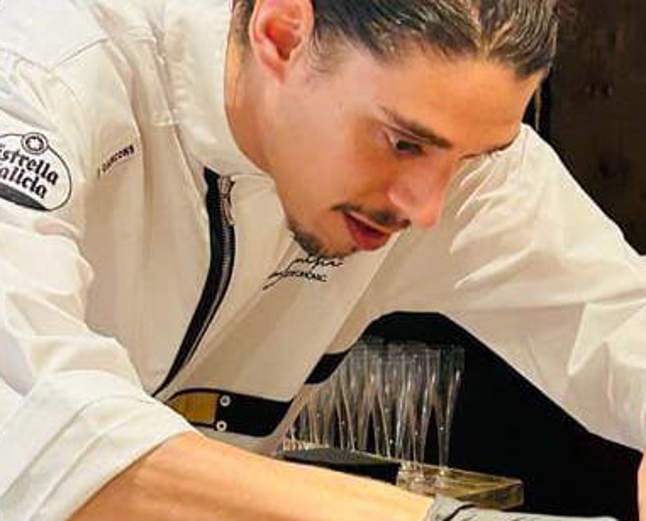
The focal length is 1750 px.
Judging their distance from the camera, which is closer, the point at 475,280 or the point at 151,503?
the point at 151,503

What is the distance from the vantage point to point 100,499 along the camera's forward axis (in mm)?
1198

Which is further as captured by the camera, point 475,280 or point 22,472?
point 475,280

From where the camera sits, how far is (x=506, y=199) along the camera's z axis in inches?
71.1

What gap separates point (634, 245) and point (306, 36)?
2935 mm

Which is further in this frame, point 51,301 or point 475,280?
point 475,280

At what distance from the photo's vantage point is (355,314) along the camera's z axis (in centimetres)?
181

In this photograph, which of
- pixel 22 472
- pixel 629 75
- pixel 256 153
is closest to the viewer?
pixel 22 472

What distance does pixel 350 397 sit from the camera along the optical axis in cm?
280

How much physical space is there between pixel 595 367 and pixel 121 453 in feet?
2.41

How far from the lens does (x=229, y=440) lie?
67.2 inches

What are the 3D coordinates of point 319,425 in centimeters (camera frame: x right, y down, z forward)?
(-1, 27, 287)

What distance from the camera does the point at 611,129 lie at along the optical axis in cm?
418

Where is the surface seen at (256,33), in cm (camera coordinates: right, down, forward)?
(-5, -18, 137)

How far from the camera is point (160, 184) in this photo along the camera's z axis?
153cm

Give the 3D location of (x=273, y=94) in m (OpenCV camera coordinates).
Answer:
(-0.04, -0.13, 1.40)

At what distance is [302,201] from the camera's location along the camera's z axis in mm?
1403

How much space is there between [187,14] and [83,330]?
0.36 m

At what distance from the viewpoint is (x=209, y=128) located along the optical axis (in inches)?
58.8

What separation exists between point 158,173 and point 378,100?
0.30 meters

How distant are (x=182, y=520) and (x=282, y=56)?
0.38m

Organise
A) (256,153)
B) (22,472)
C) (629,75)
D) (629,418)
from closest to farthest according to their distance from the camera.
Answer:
(22,472) < (256,153) < (629,418) < (629,75)

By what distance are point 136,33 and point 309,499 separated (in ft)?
1.57
